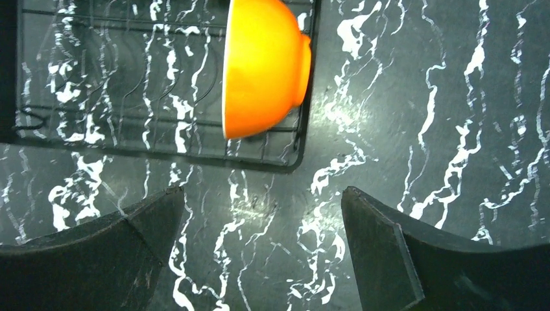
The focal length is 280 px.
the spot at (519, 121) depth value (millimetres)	279
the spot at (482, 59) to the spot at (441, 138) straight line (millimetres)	86
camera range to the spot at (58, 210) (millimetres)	310
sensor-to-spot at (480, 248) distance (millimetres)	67
